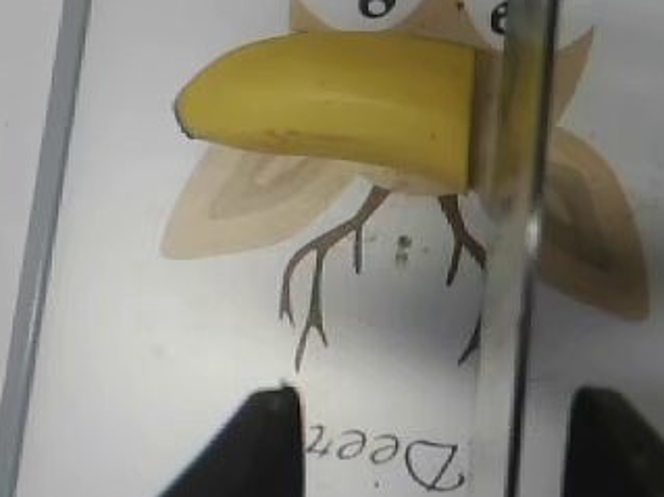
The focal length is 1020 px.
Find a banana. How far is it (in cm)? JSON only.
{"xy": [381, 100], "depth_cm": 26.0}
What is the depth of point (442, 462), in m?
0.286
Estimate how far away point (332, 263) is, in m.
0.288
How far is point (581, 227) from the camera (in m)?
0.287
